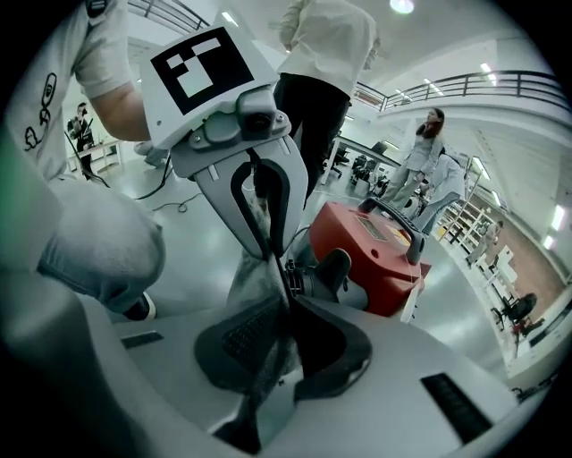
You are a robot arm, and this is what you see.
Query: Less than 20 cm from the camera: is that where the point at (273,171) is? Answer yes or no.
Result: Yes.
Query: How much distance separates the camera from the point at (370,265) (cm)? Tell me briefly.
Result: Measured from the camera, the point at (370,265) is 13.1 cm away.
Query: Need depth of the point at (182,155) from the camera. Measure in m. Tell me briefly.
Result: In this image, the depth of the point at (182,155) is roughly 0.083 m.
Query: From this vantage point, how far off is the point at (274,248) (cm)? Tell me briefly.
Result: Looking through the camera, the point at (274,248) is about 13.2 cm away.
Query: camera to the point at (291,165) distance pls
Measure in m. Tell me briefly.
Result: The depth of the point at (291,165) is 0.116 m.
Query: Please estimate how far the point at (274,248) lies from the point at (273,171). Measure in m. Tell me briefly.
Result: The distance from the point at (274,248) to the point at (273,171) is 0.073 m.
